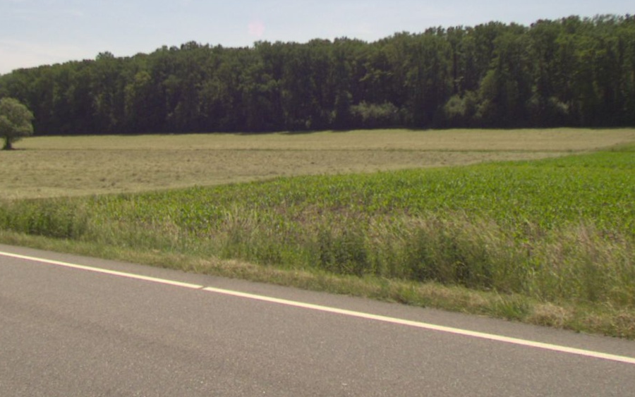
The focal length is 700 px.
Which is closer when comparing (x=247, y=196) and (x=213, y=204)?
(x=213, y=204)

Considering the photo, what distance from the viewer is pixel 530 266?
8.89m

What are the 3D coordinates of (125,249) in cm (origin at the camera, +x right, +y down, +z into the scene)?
(-328, 86, 1185)

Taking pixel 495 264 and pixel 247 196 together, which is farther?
pixel 247 196

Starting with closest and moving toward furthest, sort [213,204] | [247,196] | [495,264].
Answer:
[495,264] < [213,204] < [247,196]

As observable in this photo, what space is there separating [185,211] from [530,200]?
11626mm

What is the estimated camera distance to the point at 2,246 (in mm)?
10957

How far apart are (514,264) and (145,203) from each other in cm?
1867

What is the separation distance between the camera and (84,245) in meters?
10.7

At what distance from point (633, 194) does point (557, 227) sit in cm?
948

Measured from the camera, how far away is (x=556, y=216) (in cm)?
2014

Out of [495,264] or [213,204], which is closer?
[495,264]

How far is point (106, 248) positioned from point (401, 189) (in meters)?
19.2

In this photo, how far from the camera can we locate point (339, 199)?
82.3ft

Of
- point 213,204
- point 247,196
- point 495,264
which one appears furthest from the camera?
point 247,196

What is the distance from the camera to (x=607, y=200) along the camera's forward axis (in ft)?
76.0

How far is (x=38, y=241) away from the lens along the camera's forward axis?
38.1 feet

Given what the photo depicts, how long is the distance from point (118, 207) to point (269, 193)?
6159 mm

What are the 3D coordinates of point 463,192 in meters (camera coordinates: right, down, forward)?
(5.52, -0.27, 27.91)

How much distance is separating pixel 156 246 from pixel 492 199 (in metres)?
16.1

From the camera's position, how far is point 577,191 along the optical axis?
28.8 m

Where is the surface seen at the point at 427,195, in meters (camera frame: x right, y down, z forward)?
(3.95, -0.14, 26.38)

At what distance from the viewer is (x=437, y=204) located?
81.6ft
